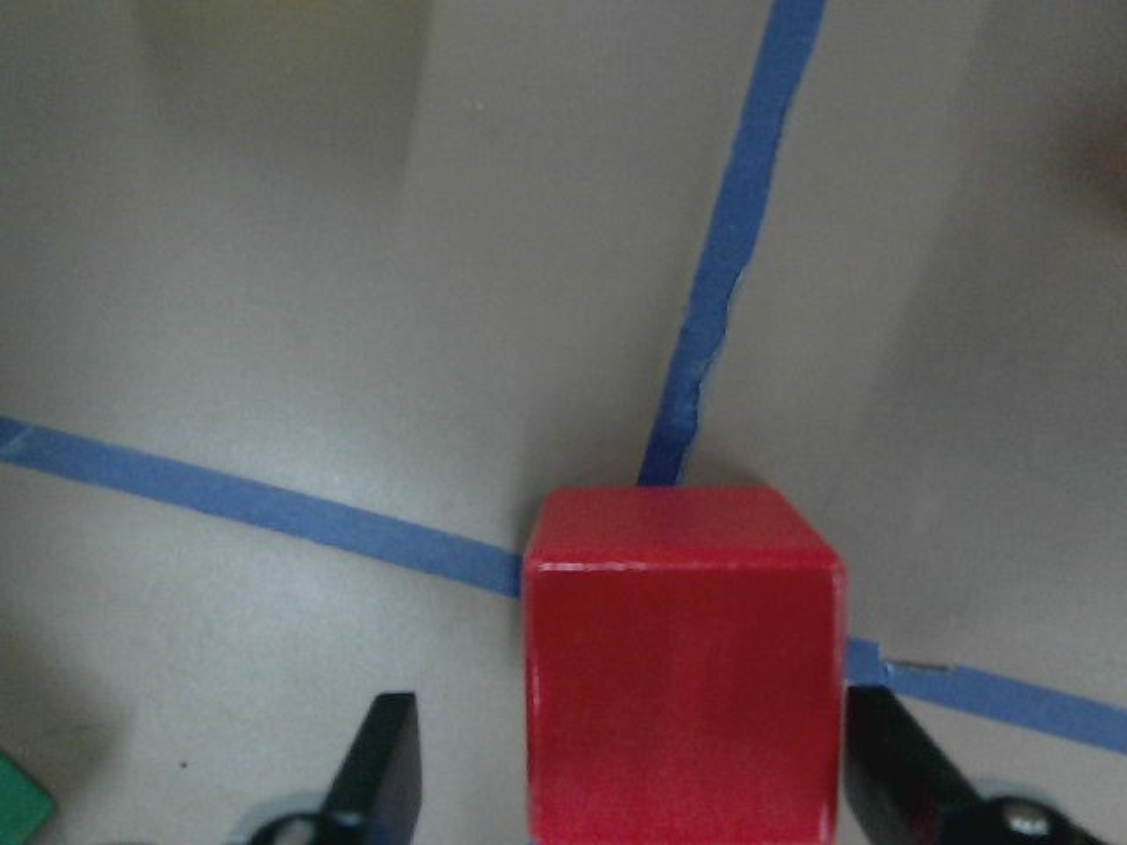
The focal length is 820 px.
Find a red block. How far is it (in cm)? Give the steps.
Position in the image: (687, 606)
Opposite edges: (527, 666), (842, 666)
Size in pixels = 842 - 527 = 315 px
Actual size ~ 4.8 cm
Distance = focal length * actual size / size in pixels = 820 * 4.8 / 315 = 12.5 cm
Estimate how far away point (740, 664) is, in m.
0.12
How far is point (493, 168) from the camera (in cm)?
16.4
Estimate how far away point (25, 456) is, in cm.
17.8
